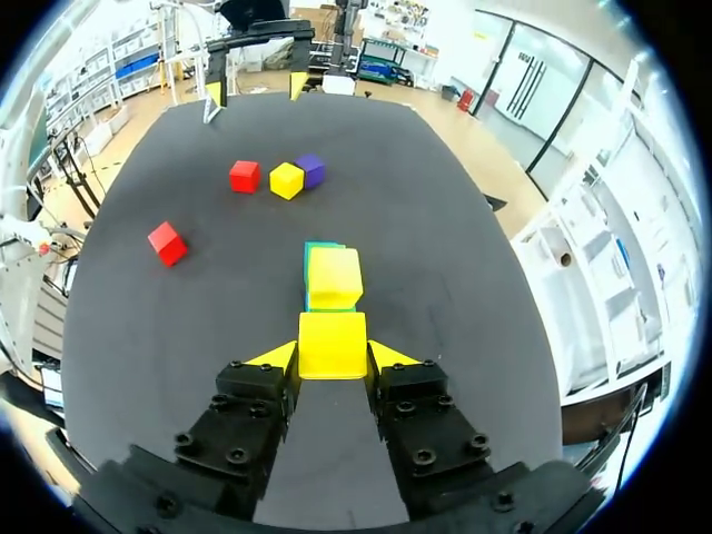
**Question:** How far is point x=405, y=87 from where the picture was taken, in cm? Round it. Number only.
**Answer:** 328

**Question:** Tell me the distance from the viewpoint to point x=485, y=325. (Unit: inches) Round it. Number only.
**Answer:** 9

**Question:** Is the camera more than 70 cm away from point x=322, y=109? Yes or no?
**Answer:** no

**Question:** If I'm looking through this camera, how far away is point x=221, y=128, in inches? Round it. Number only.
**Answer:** 14

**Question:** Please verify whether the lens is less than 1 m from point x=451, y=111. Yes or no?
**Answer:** no

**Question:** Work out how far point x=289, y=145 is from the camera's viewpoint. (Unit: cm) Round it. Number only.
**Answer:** 34

